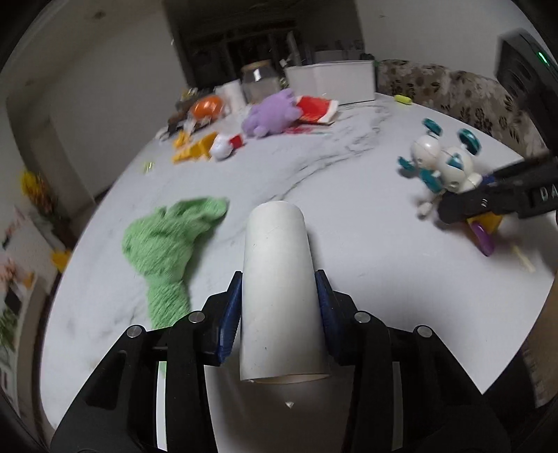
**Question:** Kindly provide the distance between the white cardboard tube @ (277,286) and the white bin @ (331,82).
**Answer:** about 46.2 centimetres

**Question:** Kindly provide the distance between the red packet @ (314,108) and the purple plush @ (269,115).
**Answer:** about 9.2 centimetres

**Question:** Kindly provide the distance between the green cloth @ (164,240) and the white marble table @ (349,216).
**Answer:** about 14.1 centimetres

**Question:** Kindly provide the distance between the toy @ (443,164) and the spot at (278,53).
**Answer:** about 593.6 centimetres

